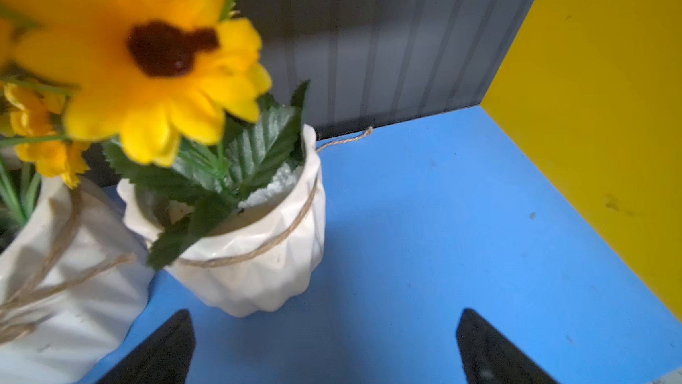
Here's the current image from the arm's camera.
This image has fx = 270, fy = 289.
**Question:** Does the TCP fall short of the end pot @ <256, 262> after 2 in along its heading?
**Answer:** nope

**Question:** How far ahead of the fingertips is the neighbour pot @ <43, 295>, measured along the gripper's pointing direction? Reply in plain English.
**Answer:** The forward offset of the neighbour pot @ <43, 295> from the gripper's fingertips along the tool axis is 0.2 in.

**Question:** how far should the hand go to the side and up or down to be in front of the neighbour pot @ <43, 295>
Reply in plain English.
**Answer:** For a straight-on approach to the neighbour pot @ <43, 295>, shift the end effector 4.0 in to the left and 0.3 in up.

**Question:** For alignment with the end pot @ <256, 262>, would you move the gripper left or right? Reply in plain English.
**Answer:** The side of the gripper that the end pot @ <256, 262> is on is the left.

